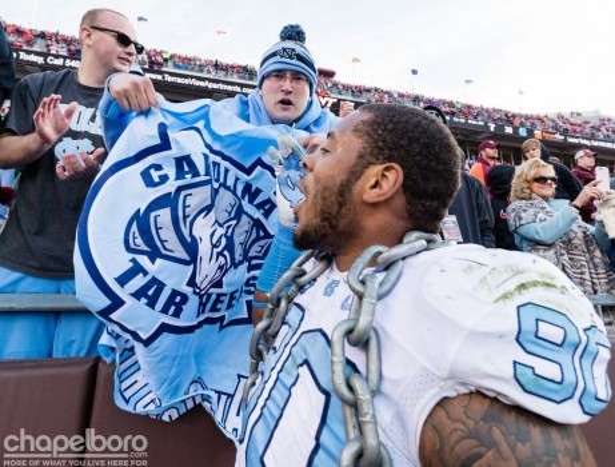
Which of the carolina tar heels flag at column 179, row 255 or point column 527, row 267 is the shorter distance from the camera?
point column 527, row 267
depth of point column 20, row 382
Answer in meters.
1.44 metres
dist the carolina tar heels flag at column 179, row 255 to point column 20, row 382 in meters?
0.54 metres
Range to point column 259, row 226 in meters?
1.54 metres
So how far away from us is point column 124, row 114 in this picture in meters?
1.46 metres
